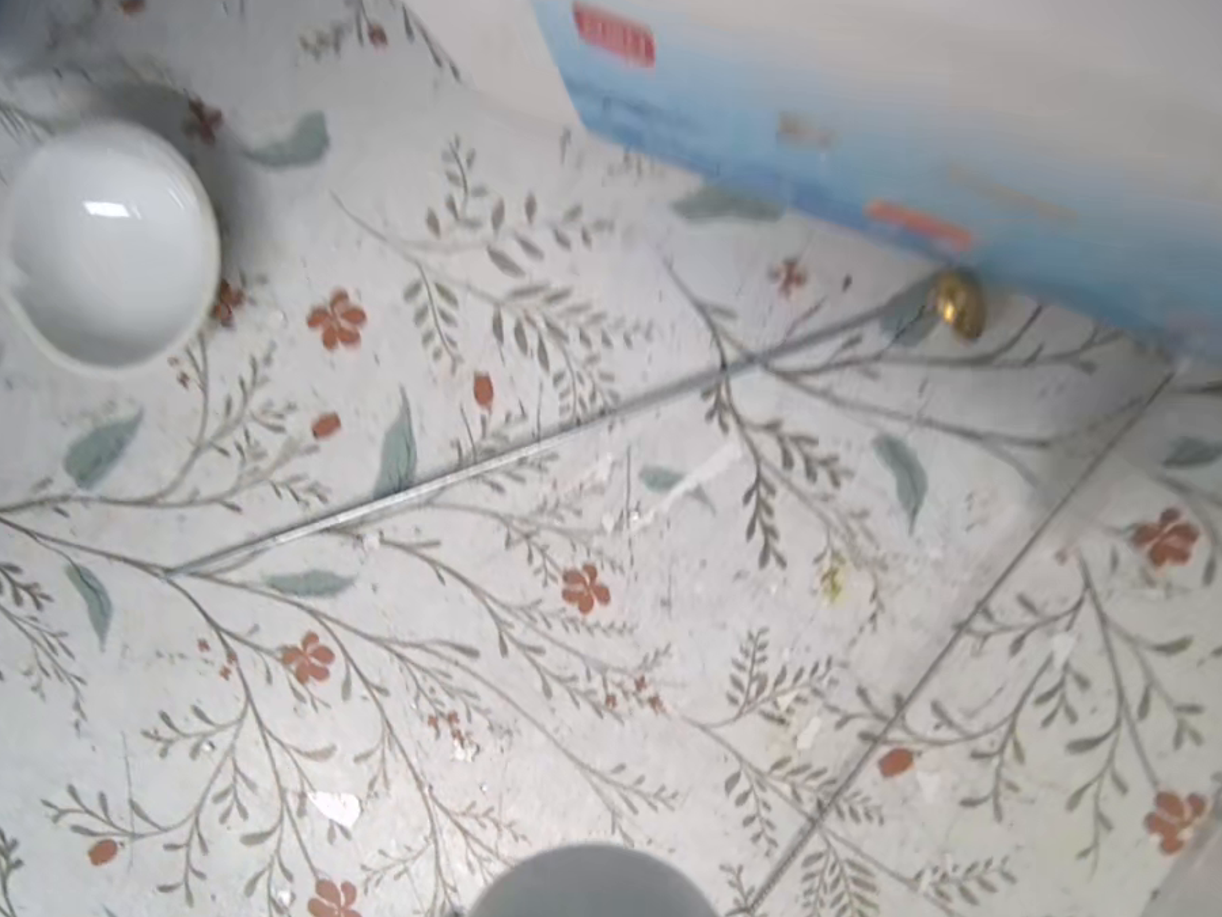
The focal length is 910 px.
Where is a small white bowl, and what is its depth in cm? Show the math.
Pixel: (106, 246)
Edge pixels: (11, 309), (203, 186)
Size in pixels = √((203 - 11)² + (309 - 186)²) = 228 px
Actual size ≈ 6.6 cm
Distance = focal length · actual size / size in pixels = 910 · 6.6 / 228 = 26.3 cm
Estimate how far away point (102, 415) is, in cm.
28.3
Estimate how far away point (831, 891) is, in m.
0.271
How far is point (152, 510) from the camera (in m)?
0.283
